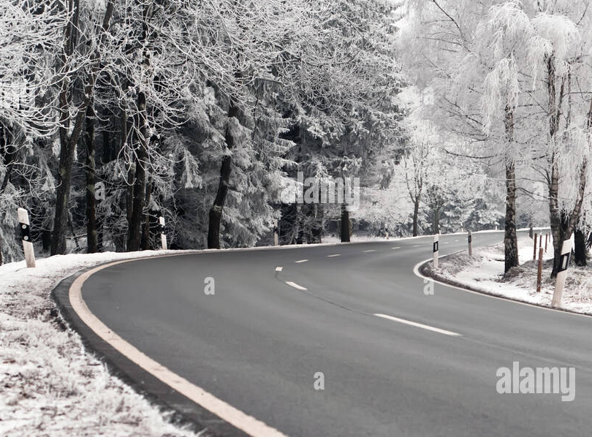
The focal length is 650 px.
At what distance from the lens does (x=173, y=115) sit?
2369 centimetres

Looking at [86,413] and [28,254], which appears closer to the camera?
[86,413]

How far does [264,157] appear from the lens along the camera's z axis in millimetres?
30281

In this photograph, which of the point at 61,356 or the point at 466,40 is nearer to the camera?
the point at 61,356

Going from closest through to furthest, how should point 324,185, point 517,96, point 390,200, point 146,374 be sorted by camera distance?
point 146,374
point 517,96
point 324,185
point 390,200

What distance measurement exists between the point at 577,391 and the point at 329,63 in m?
24.7

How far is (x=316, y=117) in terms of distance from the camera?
31526mm

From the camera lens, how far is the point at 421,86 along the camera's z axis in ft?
69.2

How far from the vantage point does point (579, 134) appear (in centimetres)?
1544

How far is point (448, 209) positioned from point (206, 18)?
197 ft

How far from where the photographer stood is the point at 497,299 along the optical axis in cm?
1244

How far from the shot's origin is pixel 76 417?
3785 millimetres

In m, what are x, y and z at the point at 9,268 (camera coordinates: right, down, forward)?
(-5.63, 0.99, 13.05)

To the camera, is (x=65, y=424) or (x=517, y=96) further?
(x=517, y=96)

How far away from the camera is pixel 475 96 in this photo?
61.4 feet

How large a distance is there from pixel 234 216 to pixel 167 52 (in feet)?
32.1

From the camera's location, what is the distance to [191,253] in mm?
20202

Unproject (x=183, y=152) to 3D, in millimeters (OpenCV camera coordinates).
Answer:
(-4500, -2643, 26265)

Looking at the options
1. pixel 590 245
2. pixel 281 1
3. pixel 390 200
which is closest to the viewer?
pixel 281 1

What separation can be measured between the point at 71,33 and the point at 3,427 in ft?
62.6

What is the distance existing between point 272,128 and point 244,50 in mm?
10963

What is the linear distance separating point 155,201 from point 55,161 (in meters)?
4.19

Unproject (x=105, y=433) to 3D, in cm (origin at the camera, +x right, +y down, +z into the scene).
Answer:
(-102, 116, 353)
